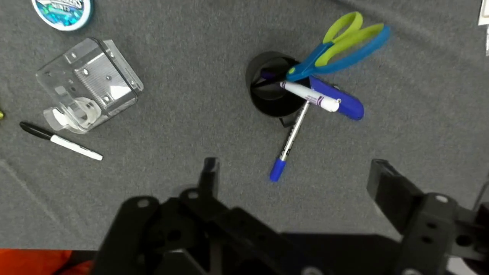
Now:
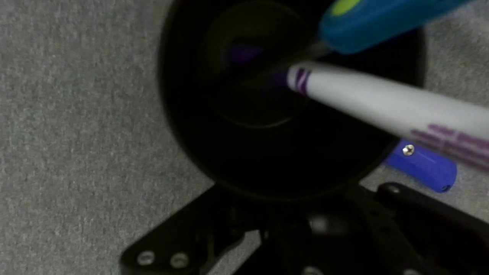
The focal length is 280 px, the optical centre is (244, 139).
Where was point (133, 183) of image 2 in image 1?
[224, 122]
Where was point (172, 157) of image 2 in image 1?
[240, 110]
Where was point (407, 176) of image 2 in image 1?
[344, 113]
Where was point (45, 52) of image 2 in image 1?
[194, 71]
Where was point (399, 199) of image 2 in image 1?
on the gripper
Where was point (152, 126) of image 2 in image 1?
[232, 97]
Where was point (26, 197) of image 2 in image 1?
[182, 129]
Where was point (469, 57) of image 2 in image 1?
[364, 59]
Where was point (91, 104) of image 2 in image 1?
[209, 89]
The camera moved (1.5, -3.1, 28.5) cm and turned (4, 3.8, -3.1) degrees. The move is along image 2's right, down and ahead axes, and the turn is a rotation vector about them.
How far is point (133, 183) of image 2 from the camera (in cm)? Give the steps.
In image 1: (224, 122)
Lens distortion: small
With the camera's turn undone = (224, 122) rotated by (-4, -3.8, 3.1) degrees = (206, 140)
Shift in x = 206 - 133 = 73 px
Pixels from centre = 206 - 244 = -38 px
Depth = (focal length * move right - pixels from centre * move ahead) / shift = (280 * 1.5 - (-38) * 28.5) / 73 = (420 - (-1083)) / 73 = 1503 / 73 = 20.6 cm
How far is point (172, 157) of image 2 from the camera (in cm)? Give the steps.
In image 1: (240, 110)
Lens distortion: small
With the camera's turn undone = (240, 110) rotated by (-4, -3.8, 3.1) degrees = (222, 129)
Shift in x = 222 - 172 = 50 px
Pixels from centre = 222 - 244 = -22 px
Depth = (focal length * move right - pixels from centre * move ahead) / shift = (280 * 1.5 - (-22) * 28.5) / 50 = (420 - (-627)) / 50 = 1047 / 50 = 20.9 cm
